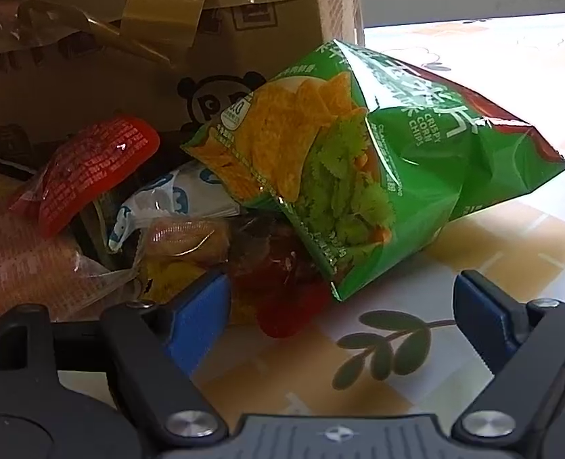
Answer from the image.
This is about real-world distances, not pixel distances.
- spatial distance the point at (209, 48) to the point at (417, 290): 5.7 inches
- the point at (297, 388)/the point at (209, 48) farther from lens: The point at (209, 48)
- the point at (7, 215) depth value: 8.4 inches
